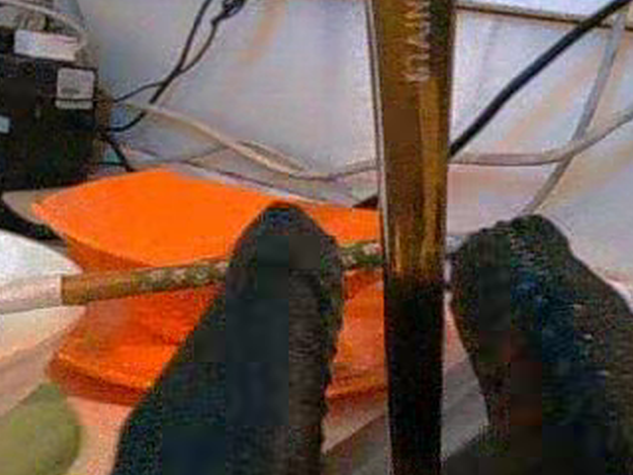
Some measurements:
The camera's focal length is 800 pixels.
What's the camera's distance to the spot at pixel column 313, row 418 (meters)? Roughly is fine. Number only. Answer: 0.07
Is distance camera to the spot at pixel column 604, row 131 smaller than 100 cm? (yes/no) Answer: yes
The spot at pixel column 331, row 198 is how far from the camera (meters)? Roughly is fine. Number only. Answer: 0.59
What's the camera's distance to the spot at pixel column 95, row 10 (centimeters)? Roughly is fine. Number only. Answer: 74
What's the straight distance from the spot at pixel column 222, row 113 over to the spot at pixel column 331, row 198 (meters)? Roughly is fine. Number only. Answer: 0.13
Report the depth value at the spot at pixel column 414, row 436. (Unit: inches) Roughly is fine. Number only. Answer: 4
